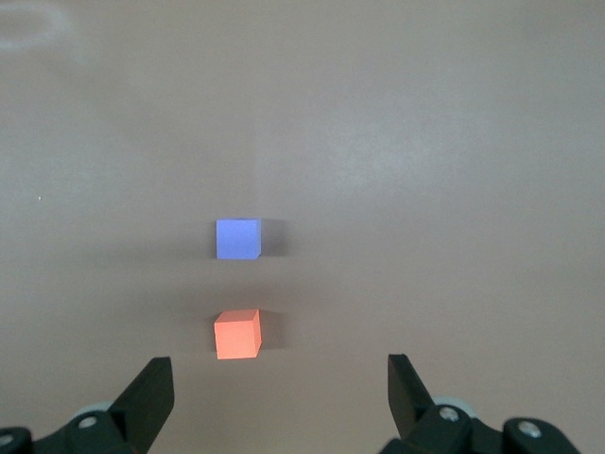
Would the small matte sky-blue cube @ (238, 235) be close enough for the gripper fingertips to reach if they can move at most 190 millimetres in a straight line? Yes or no?
no
Quick one: left or right to line the gripper up with the orange block @ (236, 326)?
left
Does a 280 millimetres forward stroke of the gripper carry the fingertips past the orange block @ (236, 326)? Yes or no?
no
Hey, in this wrist-cam shot, is the orange block @ (236, 326) down or up from the small matte sky-blue cube @ (238, 235)?
down
